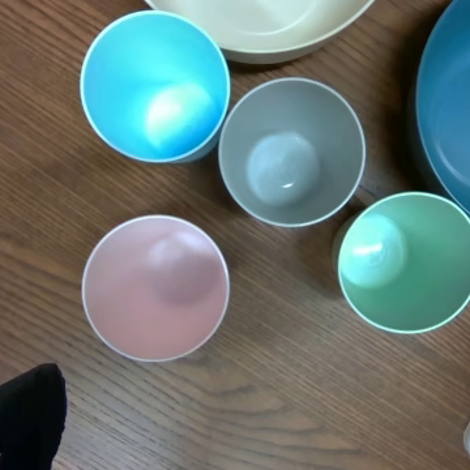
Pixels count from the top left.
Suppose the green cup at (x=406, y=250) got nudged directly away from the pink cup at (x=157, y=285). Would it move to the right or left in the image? right
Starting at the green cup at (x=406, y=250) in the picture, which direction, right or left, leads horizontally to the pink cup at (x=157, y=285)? left
